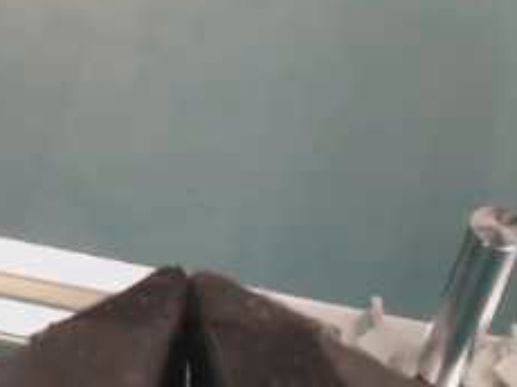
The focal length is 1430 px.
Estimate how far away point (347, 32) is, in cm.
45.4
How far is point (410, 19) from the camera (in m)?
0.461
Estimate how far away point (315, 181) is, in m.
0.410
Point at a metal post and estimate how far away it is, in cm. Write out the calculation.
Location: (495, 237)
Endpoints: (447, 289), (497, 307)
Apparent span = √((497 - 447)² + (307 - 289)²) = 53 px
Physical span ≈ 1.2 cm
Depth = focal length · physical span / apparent span = 1430 · 1.2 / 53 = 32.4 cm
